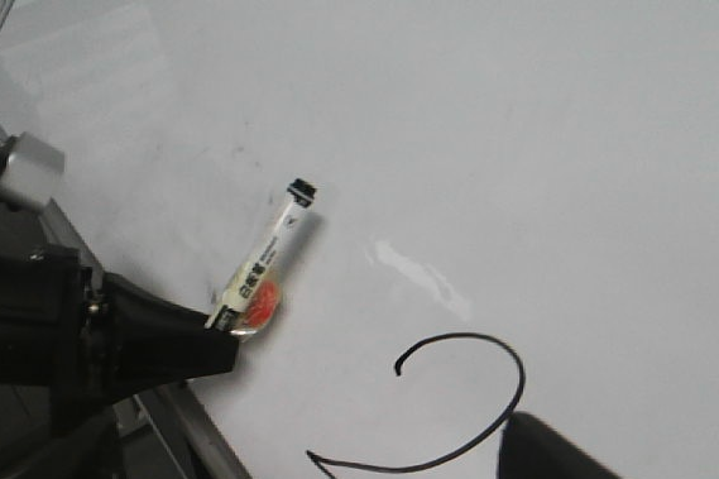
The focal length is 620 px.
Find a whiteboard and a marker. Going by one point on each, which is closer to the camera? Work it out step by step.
Whiteboard: pixel (509, 158), depth ≈ 29.4 cm
Marker: pixel (245, 283), depth ≈ 32.8 cm
Depths: 29.4 < 32.8
Closer: whiteboard
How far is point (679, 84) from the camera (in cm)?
25.2
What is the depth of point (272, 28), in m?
0.433
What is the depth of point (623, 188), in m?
0.257
